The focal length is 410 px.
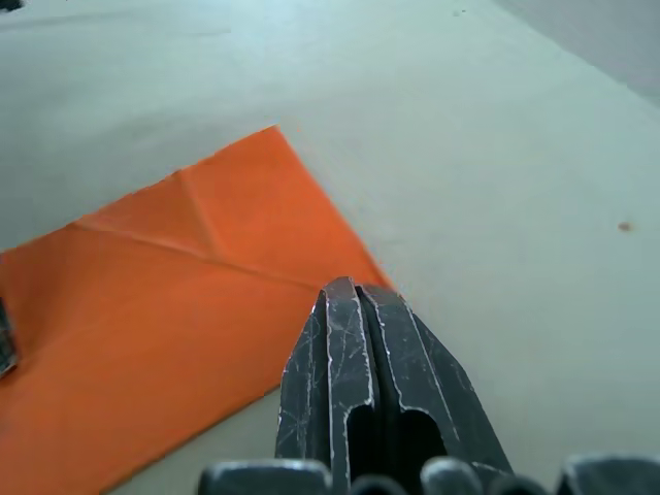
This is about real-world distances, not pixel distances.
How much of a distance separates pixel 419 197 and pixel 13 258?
126 mm

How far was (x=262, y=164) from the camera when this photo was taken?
0.467ft

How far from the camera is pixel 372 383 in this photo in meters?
0.06

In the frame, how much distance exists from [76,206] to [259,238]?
0.220 feet

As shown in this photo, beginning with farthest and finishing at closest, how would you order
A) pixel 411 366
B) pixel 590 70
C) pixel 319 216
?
pixel 590 70 > pixel 319 216 > pixel 411 366

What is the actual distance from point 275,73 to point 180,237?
0.09 meters

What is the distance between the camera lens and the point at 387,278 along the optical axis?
0.11 meters

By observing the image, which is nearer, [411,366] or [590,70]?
[411,366]

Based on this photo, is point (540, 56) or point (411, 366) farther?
point (540, 56)

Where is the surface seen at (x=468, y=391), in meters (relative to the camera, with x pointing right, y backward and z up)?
(0.021, -0.062, -0.023)

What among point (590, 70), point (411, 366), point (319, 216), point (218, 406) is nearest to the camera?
point (411, 366)

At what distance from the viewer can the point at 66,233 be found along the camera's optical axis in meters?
0.12

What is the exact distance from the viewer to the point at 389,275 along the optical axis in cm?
11.5

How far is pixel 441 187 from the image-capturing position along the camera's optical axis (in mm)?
133

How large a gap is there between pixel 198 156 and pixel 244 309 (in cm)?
6.9

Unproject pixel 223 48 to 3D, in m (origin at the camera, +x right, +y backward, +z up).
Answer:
(-0.051, -0.189, 0.092)

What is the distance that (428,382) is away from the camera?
62mm

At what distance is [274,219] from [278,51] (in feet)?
0.33

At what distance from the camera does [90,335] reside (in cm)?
10.5

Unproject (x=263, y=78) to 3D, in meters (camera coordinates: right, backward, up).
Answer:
(-0.029, -0.175, 0.072)

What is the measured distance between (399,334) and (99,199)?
0.12 metres

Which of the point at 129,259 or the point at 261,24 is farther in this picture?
the point at 261,24

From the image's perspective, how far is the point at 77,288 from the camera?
0.11 m
